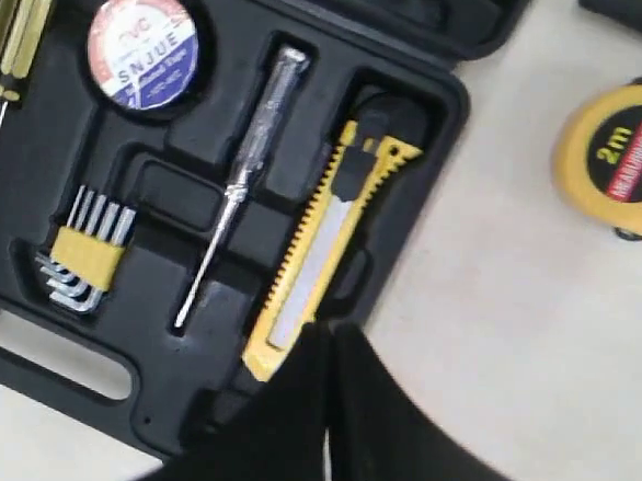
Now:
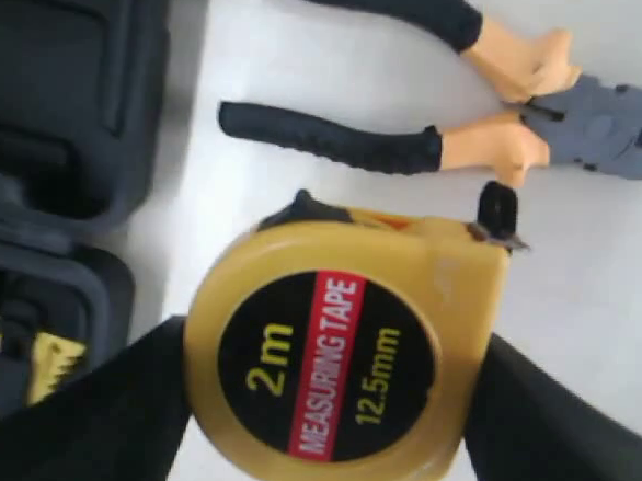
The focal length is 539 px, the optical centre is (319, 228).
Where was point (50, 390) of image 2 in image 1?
[380, 181]
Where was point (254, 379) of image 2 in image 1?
on the gripper
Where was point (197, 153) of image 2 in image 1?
[530, 25]
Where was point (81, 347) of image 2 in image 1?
[417, 151]
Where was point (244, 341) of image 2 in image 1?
moved
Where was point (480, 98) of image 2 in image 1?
out of view
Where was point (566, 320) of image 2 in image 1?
out of view
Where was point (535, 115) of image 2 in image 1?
out of view
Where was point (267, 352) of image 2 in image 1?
moved
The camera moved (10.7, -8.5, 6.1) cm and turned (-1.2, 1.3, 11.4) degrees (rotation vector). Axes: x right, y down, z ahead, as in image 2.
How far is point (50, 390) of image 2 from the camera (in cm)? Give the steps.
Same point in image 1: (380, 181)
Lens distortion: small
With the camera's turn undone = (380, 181) rotated by (1.2, -1.3, -11.4) degrees = (356, 160)
Shift in x = 356 − 50 = 306 px
Pixels from centre = 356 − 319 = 37 px
Depth = (focal length × move right − pixels from centre × move ahead) / shift = (539 × 10.7 − 37 × 6.1) / 306 = (5767.3 − 225.7) / 306 = 5541.6 / 306 = 18.1 cm
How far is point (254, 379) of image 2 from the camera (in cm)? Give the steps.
Same point in image 1: it moves with the camera, so can't triangulate
Depth by eye ≈ 8.9 cm
